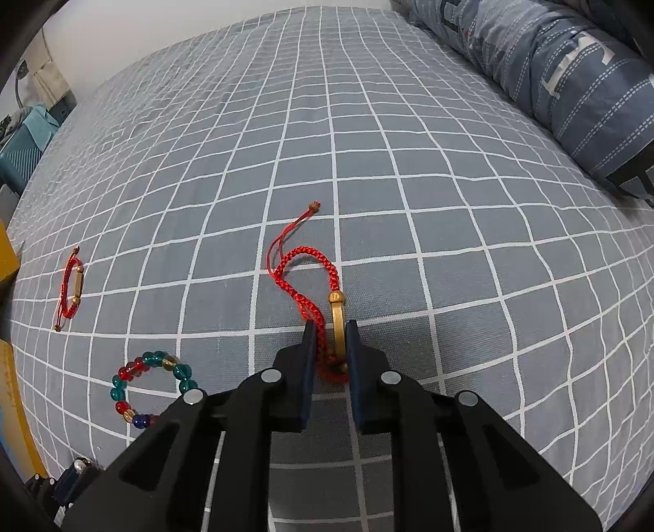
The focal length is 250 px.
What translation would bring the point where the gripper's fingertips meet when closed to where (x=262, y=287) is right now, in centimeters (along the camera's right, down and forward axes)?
(-4.3, -2.4, 1.5)

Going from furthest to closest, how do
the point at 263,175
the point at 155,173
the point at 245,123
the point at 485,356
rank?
the point at 245,123 → the point at 155,173 → the point at 263,175 → the point at 485,356

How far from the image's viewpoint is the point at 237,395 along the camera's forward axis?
64 millimetres

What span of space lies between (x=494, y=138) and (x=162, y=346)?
369 mm

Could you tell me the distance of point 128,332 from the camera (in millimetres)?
129

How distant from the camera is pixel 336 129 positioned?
22.6 centimetres

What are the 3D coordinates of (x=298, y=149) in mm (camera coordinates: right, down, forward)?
(-33, -108, 213)

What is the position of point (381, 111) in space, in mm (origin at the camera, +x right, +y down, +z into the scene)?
(54, -177, 246)

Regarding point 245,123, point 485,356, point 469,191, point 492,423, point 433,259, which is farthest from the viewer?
point 245,123

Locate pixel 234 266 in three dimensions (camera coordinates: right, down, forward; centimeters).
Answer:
(-6.4, 0.0, 15.2)

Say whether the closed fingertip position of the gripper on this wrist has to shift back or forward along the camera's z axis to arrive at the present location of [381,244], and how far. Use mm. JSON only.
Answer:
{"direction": "forward", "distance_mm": 25}

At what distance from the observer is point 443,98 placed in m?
0.272

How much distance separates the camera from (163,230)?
17.2 centimetres

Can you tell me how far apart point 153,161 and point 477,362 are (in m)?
0.370

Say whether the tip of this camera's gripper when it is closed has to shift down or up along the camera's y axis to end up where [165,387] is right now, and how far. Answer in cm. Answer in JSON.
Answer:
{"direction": "down", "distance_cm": 3.7}

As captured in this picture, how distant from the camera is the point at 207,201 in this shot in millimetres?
185

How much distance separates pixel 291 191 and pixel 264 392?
0.490 ft

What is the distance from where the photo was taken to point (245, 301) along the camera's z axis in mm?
140

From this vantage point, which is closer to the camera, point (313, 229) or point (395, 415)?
point (395, 415)

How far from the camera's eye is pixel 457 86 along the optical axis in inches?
11.91

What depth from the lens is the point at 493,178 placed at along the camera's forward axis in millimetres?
183

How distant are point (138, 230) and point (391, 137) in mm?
252

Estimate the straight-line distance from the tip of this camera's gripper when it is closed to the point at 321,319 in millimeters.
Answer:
11

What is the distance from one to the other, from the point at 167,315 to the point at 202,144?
0.670 ft

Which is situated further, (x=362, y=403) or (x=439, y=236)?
(x=439, y=236)

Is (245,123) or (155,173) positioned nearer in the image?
(155,173)

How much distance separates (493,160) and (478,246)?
120 mm
